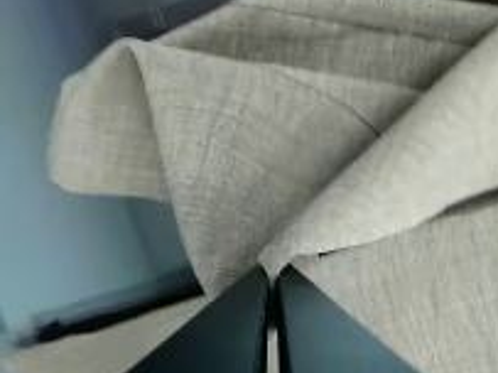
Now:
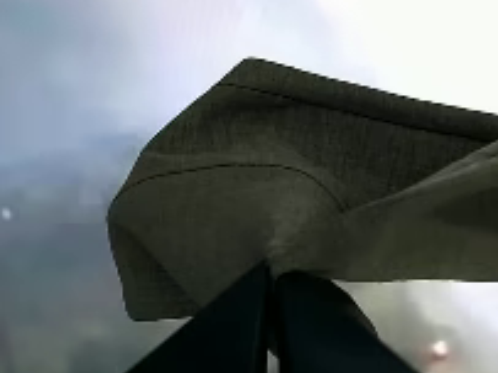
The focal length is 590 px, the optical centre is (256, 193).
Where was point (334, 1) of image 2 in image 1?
out of view
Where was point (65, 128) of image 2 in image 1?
out of view
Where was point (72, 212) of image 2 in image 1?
out of view
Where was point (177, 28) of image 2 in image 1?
out of view
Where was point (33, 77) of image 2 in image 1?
out of view
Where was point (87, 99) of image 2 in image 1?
out of view
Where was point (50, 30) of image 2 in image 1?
out of view
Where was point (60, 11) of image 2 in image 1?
out of view
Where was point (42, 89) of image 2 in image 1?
out of view
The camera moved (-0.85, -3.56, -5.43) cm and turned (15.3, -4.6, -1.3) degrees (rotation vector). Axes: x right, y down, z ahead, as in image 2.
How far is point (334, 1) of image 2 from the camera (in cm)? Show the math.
Same point in image 1: out of view, so can't triangulate
Depth by eye ≈ 32.8 cm
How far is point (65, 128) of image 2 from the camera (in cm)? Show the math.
Same point in image 1: out of view, so can't triangulate
Depth by eye ≈ 35.0 cm
